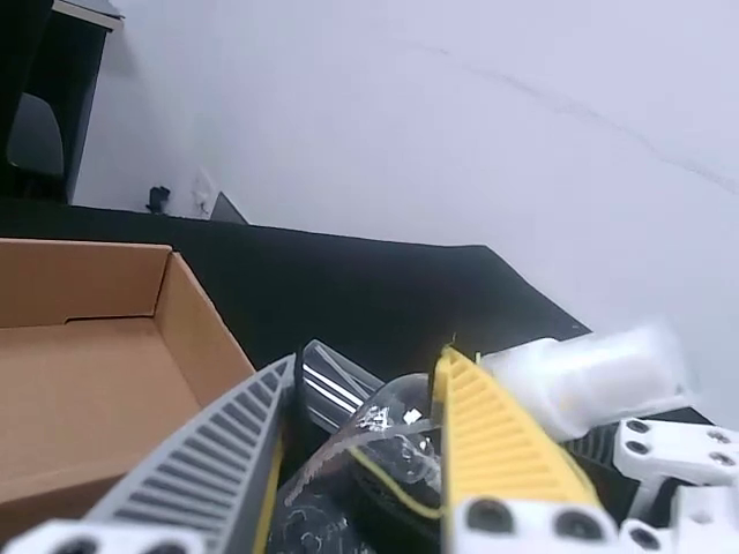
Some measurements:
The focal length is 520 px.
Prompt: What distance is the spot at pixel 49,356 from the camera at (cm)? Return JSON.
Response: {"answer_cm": 27.9}

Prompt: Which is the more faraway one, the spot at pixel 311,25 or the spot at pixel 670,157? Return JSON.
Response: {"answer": "spot at pixel 311,25"}

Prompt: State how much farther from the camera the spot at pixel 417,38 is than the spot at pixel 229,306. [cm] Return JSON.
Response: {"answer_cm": 43.5}

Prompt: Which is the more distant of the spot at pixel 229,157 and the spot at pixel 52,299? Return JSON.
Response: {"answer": "spot at pixel 229,157"}

